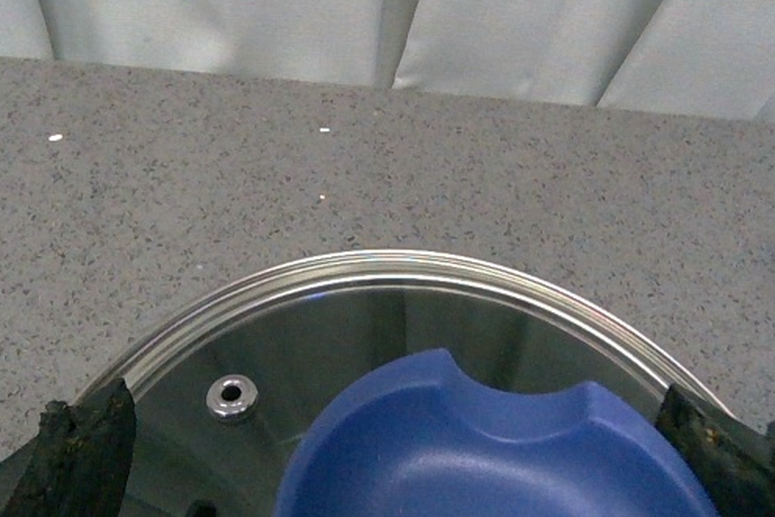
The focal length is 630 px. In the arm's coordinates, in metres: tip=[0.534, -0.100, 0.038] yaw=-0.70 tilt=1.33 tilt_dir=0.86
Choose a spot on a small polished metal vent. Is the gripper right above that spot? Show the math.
Small polished metal vent: at (230, 397)
Going straight down, the gripper lands at: (395, 404)
Offset right in the image ≈ -0.034 m
Offset up in the image ≈ 0.039 m
Image right, in the arm's axes = (cos(yaw), sin(yaw)) = (cos(-0.70), sin(-0.70)) = (0.765, -0.644)
Image up, in the arm's axes = (-sin(yaw), cos(yaw)) = (0.644, 0.765)
Move = offset right × image right + offset up × image up = -0.034 × (0.765, -0.644) + 0.039 × (0.644, 0.765) = (-0.001, 0.052) m
New position = tip + move = (0.534, -0.100) + (-0.001, 0.052) = (0.533, -0.048) m
Length of the move = √((-0.001)² + 0.052²) = 0.052 m
Lined up (within 0.02 m)? 0.052 ≥ 0.02, so no
